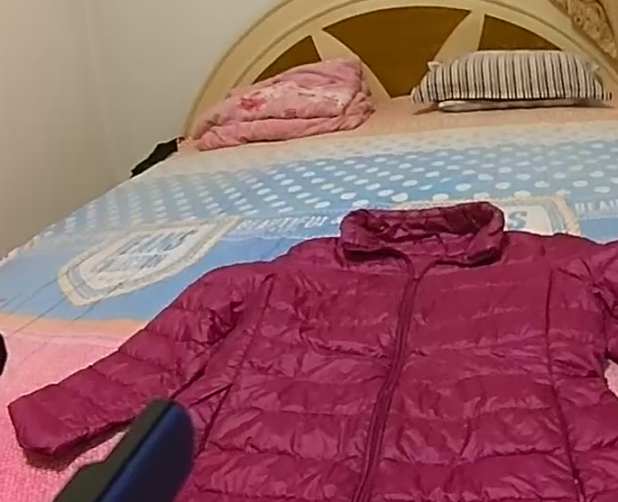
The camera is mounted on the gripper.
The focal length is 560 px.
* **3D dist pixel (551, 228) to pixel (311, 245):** 0.35 m
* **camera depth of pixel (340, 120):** 1.70 m
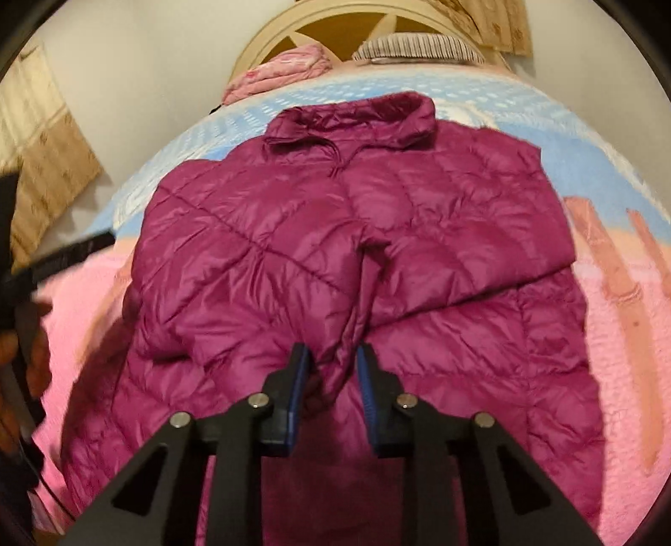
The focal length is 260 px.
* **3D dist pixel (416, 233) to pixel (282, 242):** 0.09 m
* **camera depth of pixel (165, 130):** 1.52 m
